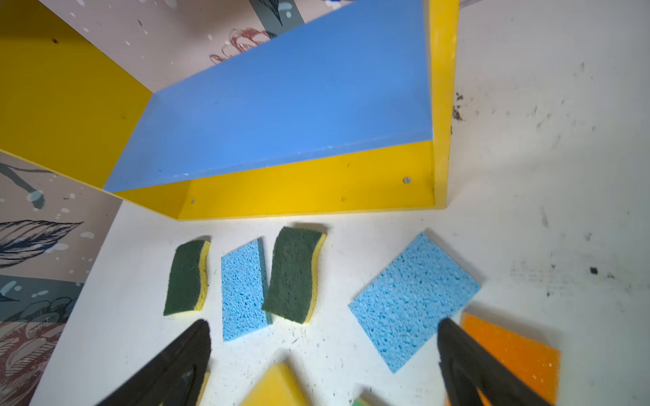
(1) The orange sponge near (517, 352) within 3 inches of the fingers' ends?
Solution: No.
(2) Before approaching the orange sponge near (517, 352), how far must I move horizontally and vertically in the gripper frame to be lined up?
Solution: Right: 6.3 inches; down: 4.1 inches.
